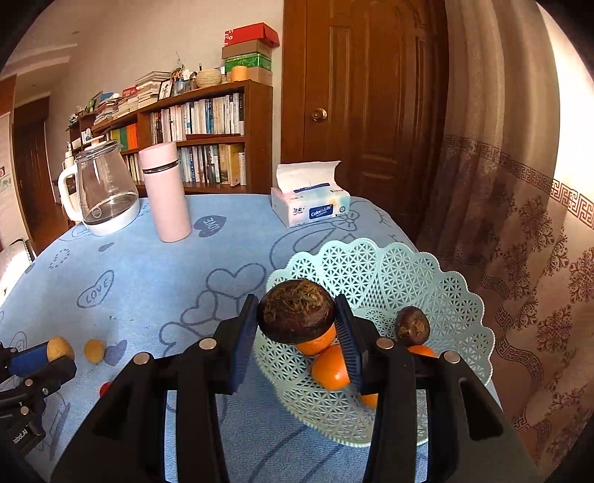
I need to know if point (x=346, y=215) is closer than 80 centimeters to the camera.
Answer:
Yes.
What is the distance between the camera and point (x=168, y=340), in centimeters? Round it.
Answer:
20 centimeters, roughly.
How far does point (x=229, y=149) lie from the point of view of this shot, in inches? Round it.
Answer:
Roughly 39 inches.
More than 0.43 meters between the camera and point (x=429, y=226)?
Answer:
Yes.
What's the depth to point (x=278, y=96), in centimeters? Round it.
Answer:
Somewhere near 100 centimeters.
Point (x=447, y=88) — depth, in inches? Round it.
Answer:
The depth is 27 inches.
